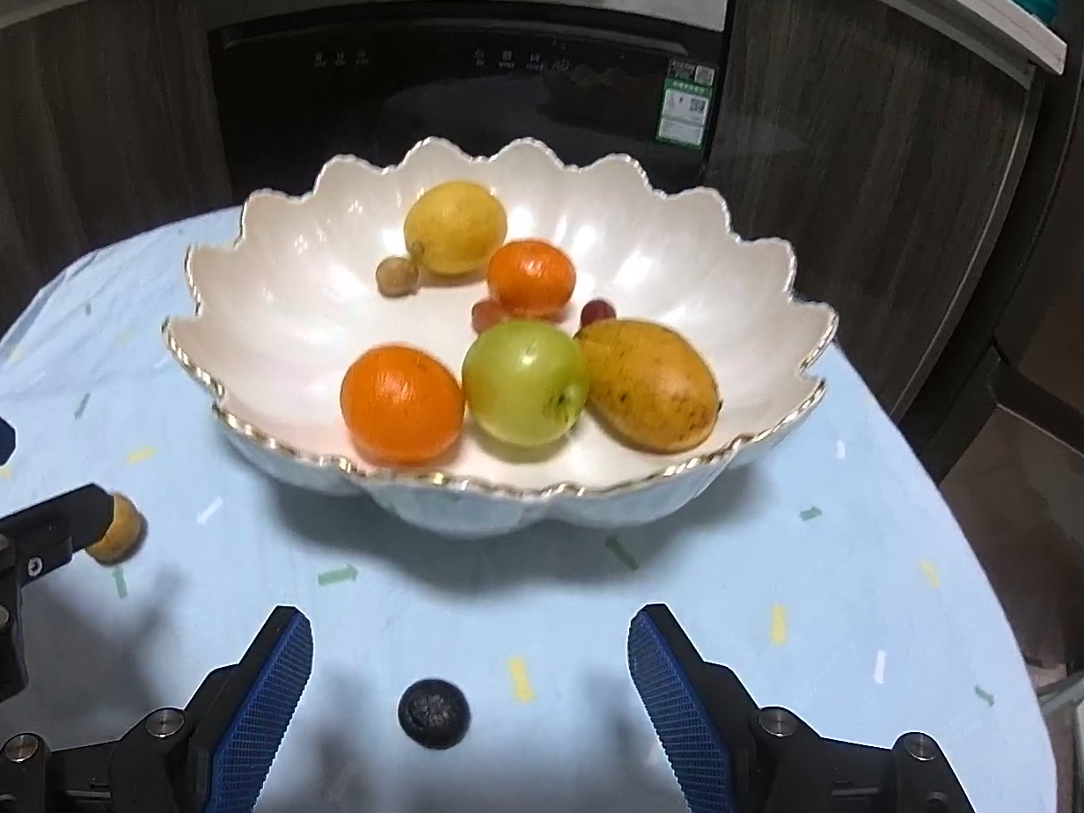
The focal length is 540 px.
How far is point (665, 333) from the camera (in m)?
0.21
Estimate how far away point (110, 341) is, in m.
0.27
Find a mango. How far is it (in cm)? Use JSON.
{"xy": [654, 391], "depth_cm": 19.1}
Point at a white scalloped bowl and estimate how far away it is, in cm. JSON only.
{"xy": [292, 304], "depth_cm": 25.4}
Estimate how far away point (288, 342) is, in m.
0.24
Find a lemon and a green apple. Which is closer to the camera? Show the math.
Lemon: at (453, 225), depth ≈ 26.2 cm
Green apple: at (522, 376), depth ≈ 18.5 cm
Compare the depths: 18.5 < 26.2
Closer: green apple
